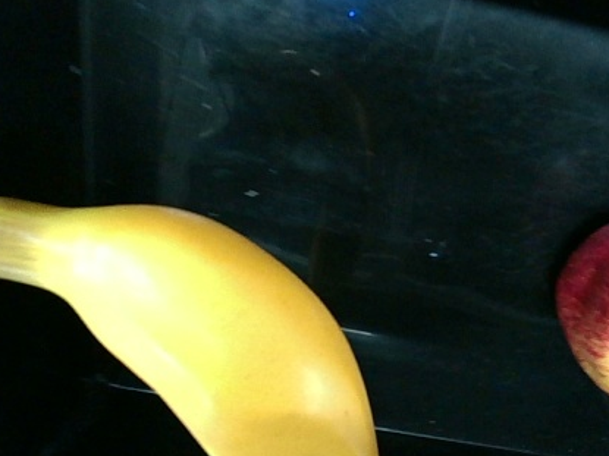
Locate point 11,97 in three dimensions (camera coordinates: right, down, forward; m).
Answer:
(-0.089, -0.039, 0.187)

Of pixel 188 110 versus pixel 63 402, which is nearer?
pixel 188 110

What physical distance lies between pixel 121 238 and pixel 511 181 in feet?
0.525

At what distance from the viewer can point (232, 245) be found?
120 mm

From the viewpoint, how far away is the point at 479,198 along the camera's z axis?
8.93 inches

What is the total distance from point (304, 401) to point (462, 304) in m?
0.156

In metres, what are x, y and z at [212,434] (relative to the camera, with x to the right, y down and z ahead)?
(-0.018, 0.041, 0.112)

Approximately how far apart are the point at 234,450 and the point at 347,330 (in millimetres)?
153

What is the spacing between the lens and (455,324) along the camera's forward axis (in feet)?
0.831

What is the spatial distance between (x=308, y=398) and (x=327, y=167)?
132 mm

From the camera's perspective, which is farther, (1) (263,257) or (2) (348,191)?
(2) (348,191)

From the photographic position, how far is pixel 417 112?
21.5cm

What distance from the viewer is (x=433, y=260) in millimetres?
241

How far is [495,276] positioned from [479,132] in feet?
0.212

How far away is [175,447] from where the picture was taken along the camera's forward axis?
262 mm

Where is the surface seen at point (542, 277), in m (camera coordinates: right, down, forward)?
(0.104, 0.022, 0.239)

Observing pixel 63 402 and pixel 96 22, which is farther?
pixel 63 402

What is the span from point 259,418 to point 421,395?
0.600 feet

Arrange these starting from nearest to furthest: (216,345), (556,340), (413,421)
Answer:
(216,345)
(556,340)
(413,421)

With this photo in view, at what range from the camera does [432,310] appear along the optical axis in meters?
0.251

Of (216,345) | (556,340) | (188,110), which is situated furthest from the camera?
(556,340)

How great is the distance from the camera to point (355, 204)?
0.234 m

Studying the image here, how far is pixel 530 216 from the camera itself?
228 mm
